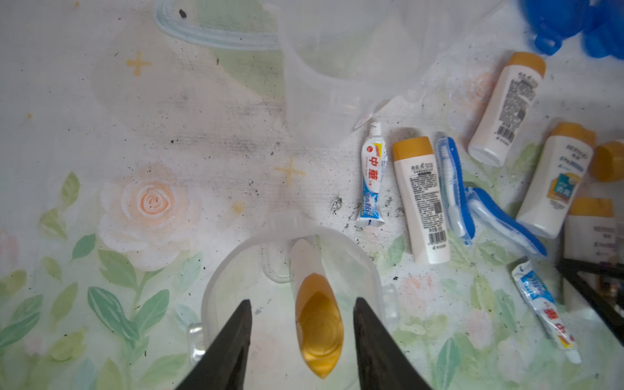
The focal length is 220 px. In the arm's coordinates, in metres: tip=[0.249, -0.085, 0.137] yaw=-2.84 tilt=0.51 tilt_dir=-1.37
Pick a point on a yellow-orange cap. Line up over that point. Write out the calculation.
Yellow-orange cap: at (410, 148)
Spot straight below the gripper: (305, 312)
Error right in the image ≈ 0.113 m
Error up in the image ≈ 0.094 m
Image right, in the arm's axes = (cos(yaw), sin(yaw)) = (cos(-2.84), sin(-2.84)) = (-0.955, -0.297)
Image up, in the arm's axes = (-sin(yaw), cos(yaw)) = (0.297, -0.955)
Move = error right × image right + error up × image up = 0.113 × (-0.955, -0.297) + 0.094 × (0.297, -0.955) = (-0.080, -0.123) m
New position = tip + move = (0.249, -0.085) + (-0.080, -0.123) = (0.169, -0.208) m
Length of the move = √((-0.080)² + (-0.123)²) = 0.147 m
Lined up before moving (within 0.02 m)? 0.147 ≥ 0.02, so no
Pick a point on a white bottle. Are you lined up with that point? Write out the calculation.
White bottle: at (512, 99)
Spot straight below the gripper: (305, 312)
Error right in the image ≈ 0.222 m
Error up in the image ≈ 0.142 m
Image right, in the arm's axes = (cos(yaw), sin(yaw)) = (cos(-2.84), sin(-2.84)) = (-0.955, -0.297)
Image up, in the arm's axes = (-sin(yaw), cos(yaw)) = (0.297, -0.955)
Move = error right × image right + error up × image up = 0.222 × (-0.955, -0.297) + 0.142 × (0.297, -0.955) = (-0.170, -0.202) m
New position = tip + move = (0.249, -0.085) + (-0.170, -0.202) = (0.079, -0.287) m
Length of the move = √((-0.170)² + (-0.202)²) = 0.264 m
Lined up (within 0.02 m)? 0.264 ≥ 0.02, so no
